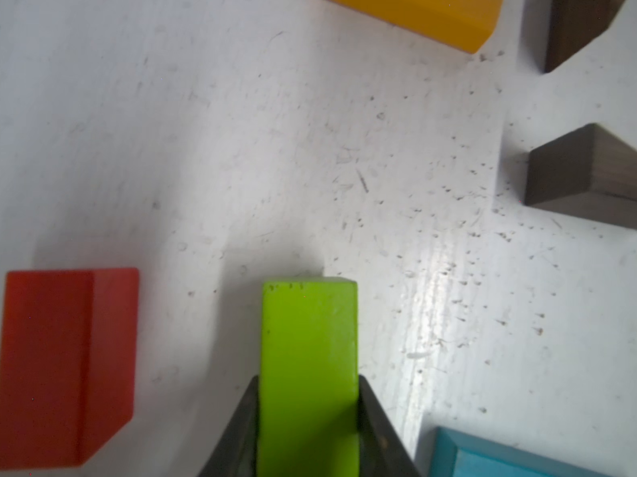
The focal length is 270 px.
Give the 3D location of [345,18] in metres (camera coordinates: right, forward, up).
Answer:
(0.014, 0.134, 0.103)

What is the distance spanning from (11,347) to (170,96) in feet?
0.357

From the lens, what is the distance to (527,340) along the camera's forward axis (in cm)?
12.8

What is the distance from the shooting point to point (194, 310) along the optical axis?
116 millimetres

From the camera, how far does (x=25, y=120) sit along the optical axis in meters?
0.119

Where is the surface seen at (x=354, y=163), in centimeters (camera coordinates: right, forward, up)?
(1.7, 12.9, 3.4)

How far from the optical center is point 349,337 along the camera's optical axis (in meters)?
0.083

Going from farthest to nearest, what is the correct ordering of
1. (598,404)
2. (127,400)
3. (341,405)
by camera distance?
(598,404)
(127,400)
(341,405)

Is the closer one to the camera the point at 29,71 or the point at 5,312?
the point at 5,312

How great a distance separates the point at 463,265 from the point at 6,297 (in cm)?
17.6

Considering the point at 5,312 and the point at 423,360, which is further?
the point at 423,360

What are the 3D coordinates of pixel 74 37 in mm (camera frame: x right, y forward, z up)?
(-118, 124, 91)

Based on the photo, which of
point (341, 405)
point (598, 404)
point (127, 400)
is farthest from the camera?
point (598, 404)

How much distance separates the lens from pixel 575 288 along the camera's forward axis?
0.433 feet

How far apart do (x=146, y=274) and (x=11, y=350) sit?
0.044m

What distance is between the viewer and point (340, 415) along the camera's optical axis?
0.081 meters

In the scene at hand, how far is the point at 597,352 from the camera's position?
13.0 centimetres

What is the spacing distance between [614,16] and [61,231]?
0.816ft

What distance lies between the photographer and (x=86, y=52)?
0.405 feet

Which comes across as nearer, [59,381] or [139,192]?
[59,381]

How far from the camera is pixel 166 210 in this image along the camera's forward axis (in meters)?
0.120

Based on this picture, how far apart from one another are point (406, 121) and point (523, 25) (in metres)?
0.080

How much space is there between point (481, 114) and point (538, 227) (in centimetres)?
5.8
